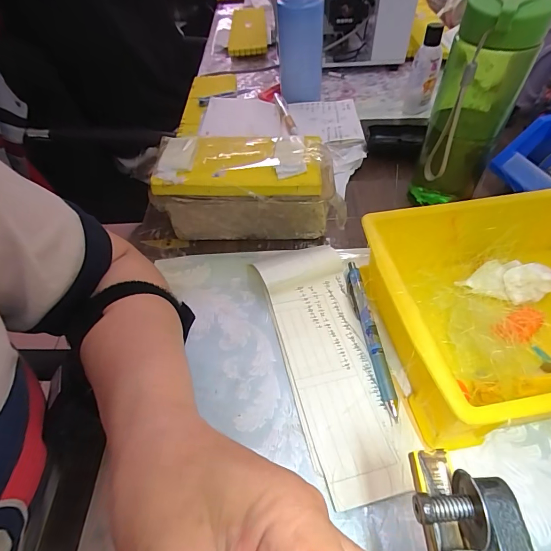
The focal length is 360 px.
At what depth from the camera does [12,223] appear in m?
0.19

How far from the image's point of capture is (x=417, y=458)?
0.494 ft

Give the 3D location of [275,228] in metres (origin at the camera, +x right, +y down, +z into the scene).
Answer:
(0.000, -0.050, 0.386)

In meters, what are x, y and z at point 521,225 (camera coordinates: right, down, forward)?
(0.220, -0.044, 0.327)

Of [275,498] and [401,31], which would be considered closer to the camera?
[275,498]

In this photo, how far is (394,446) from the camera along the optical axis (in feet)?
0.83

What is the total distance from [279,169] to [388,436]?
0.23 metres

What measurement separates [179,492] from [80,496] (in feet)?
0.62

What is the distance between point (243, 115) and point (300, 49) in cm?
16.9

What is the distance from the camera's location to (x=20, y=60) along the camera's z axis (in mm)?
737

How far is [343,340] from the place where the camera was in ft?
1.02

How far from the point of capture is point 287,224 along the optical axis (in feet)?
1.25

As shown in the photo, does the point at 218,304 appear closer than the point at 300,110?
Yes

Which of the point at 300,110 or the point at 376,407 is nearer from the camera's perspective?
the point at 376,407

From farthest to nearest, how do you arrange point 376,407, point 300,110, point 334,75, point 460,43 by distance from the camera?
point 334,75
point 300,110
point 460,43
point 376,407

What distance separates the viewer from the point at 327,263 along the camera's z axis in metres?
0.34

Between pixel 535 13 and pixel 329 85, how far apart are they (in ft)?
1.46

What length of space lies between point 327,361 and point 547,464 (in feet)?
0.53

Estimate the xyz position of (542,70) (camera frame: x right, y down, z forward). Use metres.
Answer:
(0.365, -0.281, 0.500)

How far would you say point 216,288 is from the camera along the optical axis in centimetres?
35.5

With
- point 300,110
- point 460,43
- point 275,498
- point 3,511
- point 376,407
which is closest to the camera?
point 275,498

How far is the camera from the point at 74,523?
23.8 cm

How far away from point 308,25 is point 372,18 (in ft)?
0.73
